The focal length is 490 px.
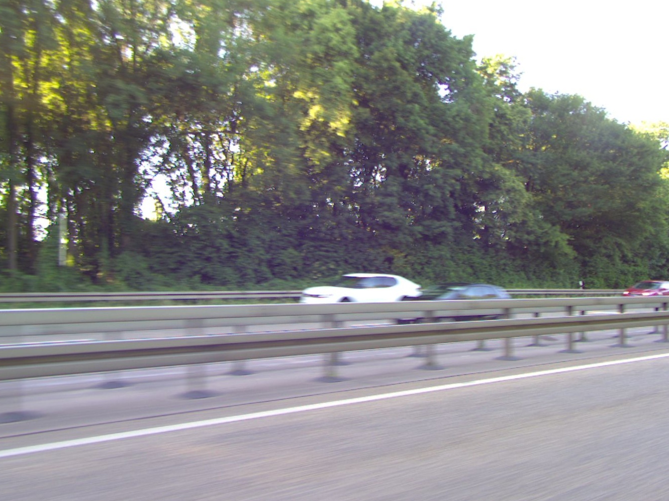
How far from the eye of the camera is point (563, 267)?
40.5m

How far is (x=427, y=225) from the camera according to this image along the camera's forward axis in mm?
32180

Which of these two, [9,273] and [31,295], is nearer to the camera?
[31,295]

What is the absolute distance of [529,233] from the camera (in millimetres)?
34671

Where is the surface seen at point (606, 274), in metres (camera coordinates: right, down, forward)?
(22.47, 1.95, 43.31)

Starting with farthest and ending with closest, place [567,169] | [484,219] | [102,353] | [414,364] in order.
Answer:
1. [567,169]
2. [484,219]
3. [414,364]
4. [102,353]

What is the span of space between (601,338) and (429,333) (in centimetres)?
744

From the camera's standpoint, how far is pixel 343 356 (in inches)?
384

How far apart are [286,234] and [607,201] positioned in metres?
24.4

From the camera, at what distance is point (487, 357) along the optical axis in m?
9.15

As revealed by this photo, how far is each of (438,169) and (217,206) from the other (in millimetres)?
13364

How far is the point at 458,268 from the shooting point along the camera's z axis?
1332 inches

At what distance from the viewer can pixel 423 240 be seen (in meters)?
32.3

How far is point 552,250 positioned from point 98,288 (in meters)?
30.2

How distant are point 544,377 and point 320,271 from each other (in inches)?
873

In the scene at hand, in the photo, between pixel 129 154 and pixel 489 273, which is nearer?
pixel 129 154

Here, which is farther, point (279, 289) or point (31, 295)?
point (279, 289)

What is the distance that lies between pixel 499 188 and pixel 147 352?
1252 inches

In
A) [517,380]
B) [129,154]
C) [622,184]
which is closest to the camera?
[517,380]

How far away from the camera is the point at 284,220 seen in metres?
28.4

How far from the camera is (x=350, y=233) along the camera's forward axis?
1167 inches

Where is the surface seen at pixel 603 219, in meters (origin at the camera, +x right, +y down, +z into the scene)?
(22.60, -2.49, 44.18)

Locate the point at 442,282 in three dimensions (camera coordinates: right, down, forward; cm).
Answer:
(700, 207, 3313)
